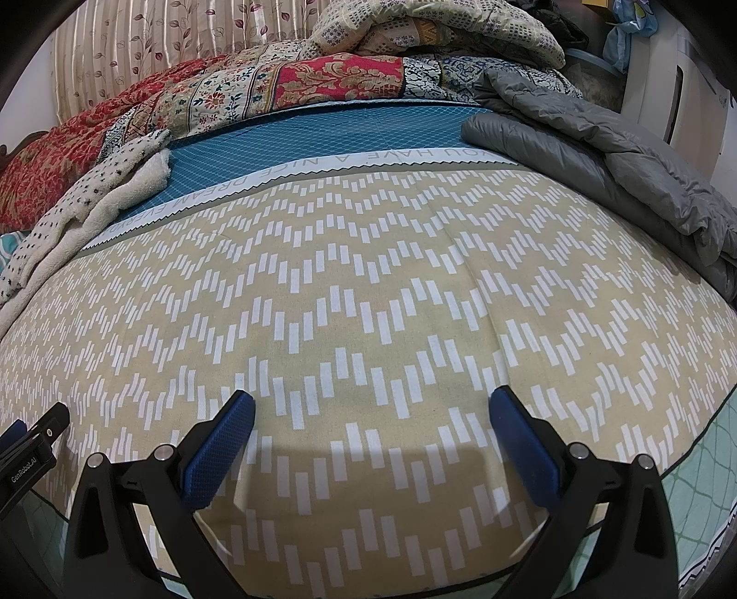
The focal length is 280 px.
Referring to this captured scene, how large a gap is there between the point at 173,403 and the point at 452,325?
0.136 meters

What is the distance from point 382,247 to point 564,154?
0.720 feet

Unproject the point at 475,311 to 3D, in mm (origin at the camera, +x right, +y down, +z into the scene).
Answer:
(48, -2, 126)

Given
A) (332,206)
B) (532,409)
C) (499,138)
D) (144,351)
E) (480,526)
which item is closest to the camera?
(480,526)

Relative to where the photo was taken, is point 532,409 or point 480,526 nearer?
point 480,526

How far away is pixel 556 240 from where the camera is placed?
16.0cm

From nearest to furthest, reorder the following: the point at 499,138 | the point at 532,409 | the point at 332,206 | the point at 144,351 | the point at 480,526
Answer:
1. the point at 480,526
2. the point at 532,409
3. the point at 144,351
4. the point at 332,206
5. the point at 499,138

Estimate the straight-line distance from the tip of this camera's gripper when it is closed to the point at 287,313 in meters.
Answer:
0.056

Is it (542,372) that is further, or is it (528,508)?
(542,372)

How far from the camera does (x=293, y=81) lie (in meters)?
0.363

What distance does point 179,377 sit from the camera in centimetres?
11.5

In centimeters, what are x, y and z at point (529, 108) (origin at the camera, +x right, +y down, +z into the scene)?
(16.6, -21.8, 20.6)

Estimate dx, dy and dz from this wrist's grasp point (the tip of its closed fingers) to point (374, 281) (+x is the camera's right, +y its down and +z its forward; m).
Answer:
(0.000, -0.054, 0.012)

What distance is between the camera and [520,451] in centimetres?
7.5

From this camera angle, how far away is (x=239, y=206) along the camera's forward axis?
21.0 cm

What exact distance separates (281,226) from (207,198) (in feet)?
0.435

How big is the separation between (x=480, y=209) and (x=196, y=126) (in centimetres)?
54.2

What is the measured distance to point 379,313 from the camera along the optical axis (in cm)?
12.9

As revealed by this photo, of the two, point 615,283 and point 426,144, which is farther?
point 426,144

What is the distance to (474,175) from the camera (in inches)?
8.55

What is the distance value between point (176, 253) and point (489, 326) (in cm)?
22.4

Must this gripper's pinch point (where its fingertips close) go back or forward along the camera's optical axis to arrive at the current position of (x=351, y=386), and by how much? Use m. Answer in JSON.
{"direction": "back", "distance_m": 0.020}

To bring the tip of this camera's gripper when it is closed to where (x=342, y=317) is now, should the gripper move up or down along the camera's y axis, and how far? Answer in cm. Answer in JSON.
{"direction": "up", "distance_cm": 3.6}

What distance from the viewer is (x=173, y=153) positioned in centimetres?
36.8

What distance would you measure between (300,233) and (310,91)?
0.404 metres

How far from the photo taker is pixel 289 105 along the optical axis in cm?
38.1

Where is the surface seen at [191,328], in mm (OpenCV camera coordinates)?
(-99, 7, 134)
